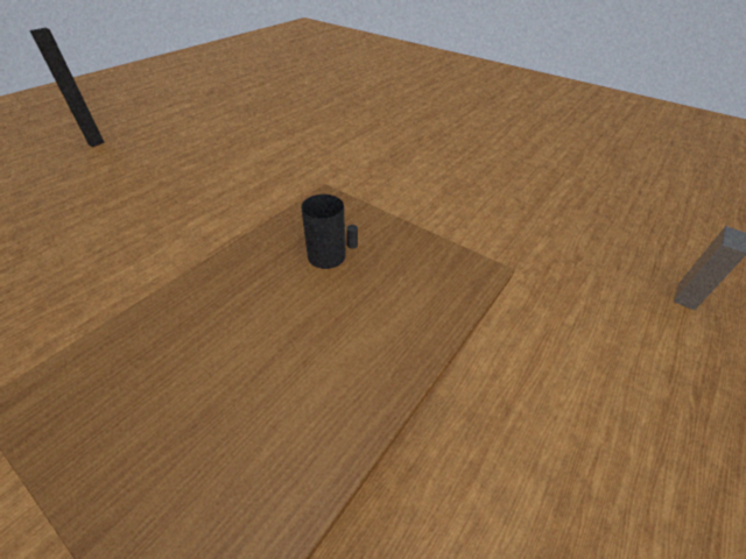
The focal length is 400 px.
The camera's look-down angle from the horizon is 45°.
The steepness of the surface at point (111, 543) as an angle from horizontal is 0°.
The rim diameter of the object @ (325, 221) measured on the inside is 0.091 m.
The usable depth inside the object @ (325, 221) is 0.141 m.
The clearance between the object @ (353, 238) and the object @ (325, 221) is 0.013 m.
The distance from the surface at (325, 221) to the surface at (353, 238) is 0.138 m.
